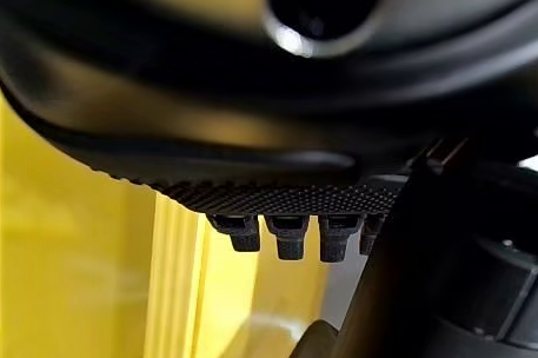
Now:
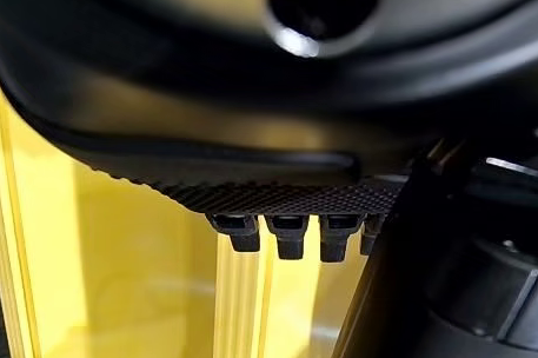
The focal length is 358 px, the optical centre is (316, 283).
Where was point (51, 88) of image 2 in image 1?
on the gripper
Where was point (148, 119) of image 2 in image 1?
on the gripper
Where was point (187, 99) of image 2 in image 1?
on the gripper
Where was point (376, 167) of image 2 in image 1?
on the gripper
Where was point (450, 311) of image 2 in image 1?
on the gripper
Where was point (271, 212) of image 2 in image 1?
on the gripper
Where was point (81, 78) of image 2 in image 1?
on the gripper
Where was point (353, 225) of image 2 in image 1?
on the gripper
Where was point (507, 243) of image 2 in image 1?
on the gripper
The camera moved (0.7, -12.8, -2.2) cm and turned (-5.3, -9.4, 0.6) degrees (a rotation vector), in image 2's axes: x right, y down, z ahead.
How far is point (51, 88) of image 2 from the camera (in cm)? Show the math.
Match in image 1: it moves with the camera, so can't triangulate
Estimated depth ≈ 5.2 cm
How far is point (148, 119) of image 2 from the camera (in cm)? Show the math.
Match in image 1: it moves with the camera, so can't triangulate
Estimated depth ≈ 5.5 cm
